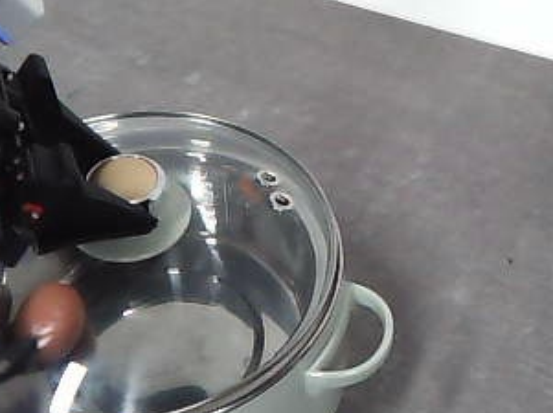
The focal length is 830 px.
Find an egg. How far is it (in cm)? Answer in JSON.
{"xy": [50, 316], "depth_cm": 54.1}
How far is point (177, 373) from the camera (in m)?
0.556
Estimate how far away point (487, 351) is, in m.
0.613
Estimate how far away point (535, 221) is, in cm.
70.4
